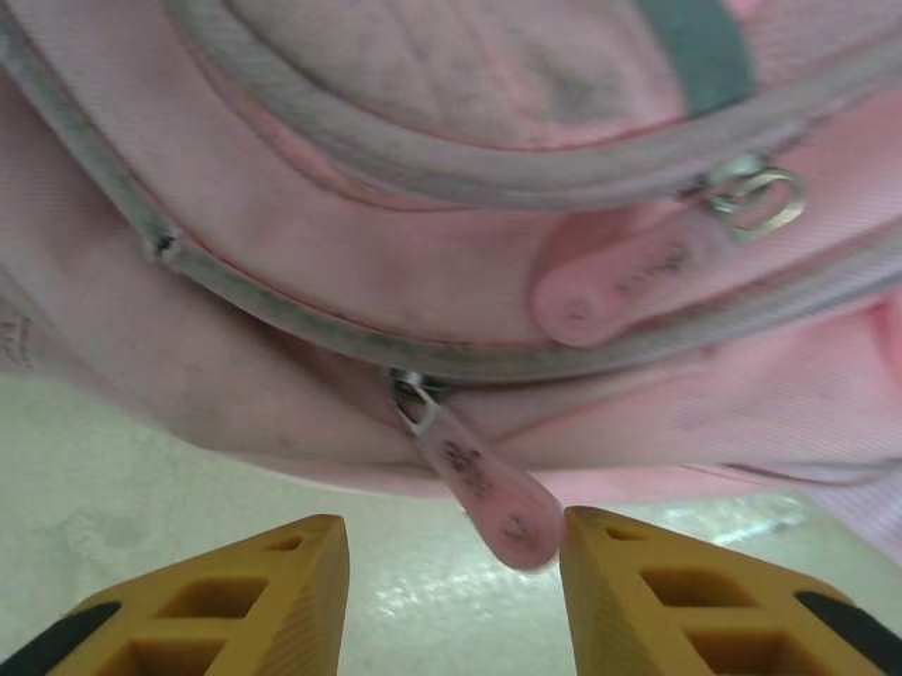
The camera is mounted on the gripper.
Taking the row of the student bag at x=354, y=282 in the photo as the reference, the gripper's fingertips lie below it.
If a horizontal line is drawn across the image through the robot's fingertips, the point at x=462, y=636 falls below it.
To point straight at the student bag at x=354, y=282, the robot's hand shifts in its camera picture up.
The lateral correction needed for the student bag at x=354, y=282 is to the left.
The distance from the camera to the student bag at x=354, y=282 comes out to 87 mm.
